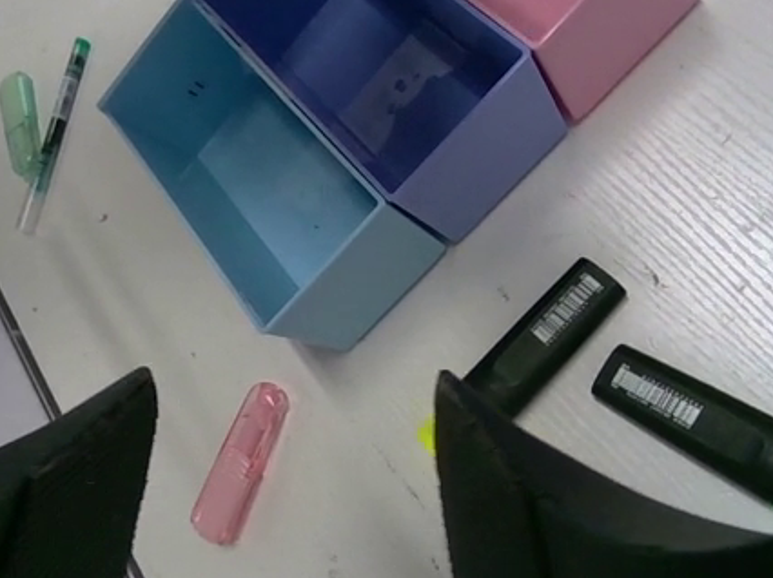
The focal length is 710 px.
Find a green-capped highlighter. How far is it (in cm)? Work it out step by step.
Pixel: (732, 424)
Edge pixels: (729, 479), (765, 411)
Size in the image = √((765 - 729)² + (479 - 411)²) = 77 px
Actual size ≈ 2.7 cm
Distance = focal length × actual size / size in the image = 710 × 2.7 / 77 = 24.9 cm
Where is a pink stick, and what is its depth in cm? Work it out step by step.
Pixel: (238, 464)
Edge pixels: (208, 540), (277, 386)
Size in the image = √((277 - 208)² + (540 - 386)²) = 169 px
Actual size ≈ 8.7 cm
Distance = focal length × actual size / size in the image = 710 × 8.7 / 169 = 36.6 cm
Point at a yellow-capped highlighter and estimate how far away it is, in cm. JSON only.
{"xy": [545, 337], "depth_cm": 29.0}
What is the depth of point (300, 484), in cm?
35.1
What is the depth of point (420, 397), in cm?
32.7
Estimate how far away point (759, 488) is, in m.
0.244
